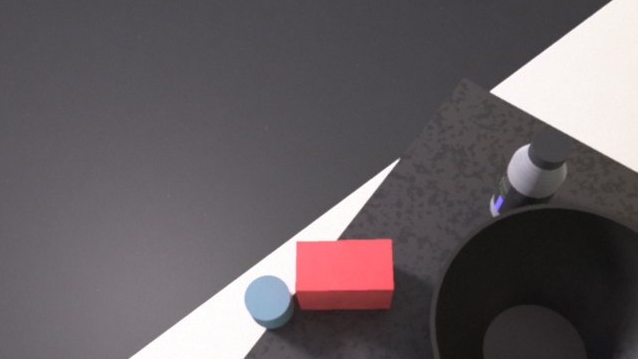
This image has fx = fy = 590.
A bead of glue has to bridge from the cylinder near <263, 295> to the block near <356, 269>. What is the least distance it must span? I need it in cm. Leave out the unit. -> 0.7
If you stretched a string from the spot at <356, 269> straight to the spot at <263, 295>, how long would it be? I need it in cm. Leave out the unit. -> 8.7
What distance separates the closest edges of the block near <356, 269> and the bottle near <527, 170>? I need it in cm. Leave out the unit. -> 11.2
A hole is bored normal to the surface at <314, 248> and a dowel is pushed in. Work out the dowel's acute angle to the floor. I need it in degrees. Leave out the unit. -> 90
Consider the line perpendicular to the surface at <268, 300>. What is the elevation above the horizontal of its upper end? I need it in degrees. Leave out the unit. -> 90
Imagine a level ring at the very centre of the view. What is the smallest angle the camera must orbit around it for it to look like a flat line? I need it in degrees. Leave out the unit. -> 63
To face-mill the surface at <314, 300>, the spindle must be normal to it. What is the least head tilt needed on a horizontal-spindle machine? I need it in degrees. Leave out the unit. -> 0
